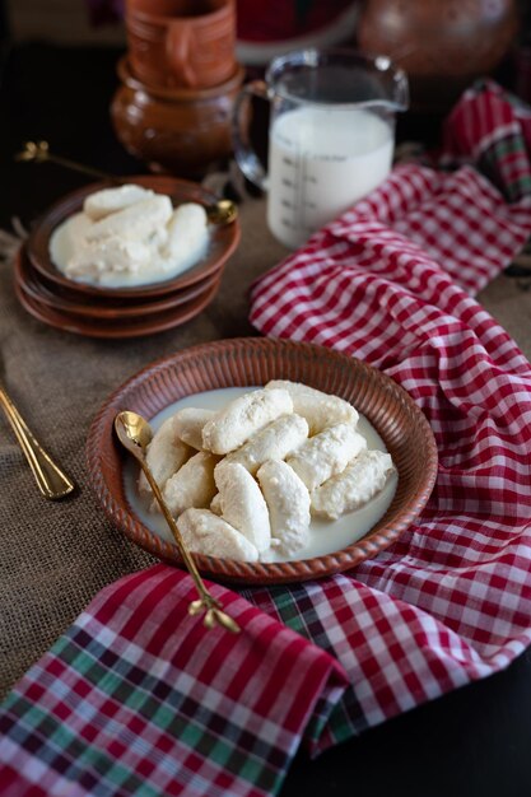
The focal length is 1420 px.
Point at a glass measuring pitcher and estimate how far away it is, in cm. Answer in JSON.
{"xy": [320, 134], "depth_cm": 103.0}
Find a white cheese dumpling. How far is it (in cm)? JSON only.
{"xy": [285, 506], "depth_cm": 76.3}
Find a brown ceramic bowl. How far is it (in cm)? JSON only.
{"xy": [252, 373], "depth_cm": 89.0}
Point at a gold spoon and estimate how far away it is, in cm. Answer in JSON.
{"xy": [138, 446], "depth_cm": 82.2}
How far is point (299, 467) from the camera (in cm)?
78.5
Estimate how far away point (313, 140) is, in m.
1.026
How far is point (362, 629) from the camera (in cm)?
74.3
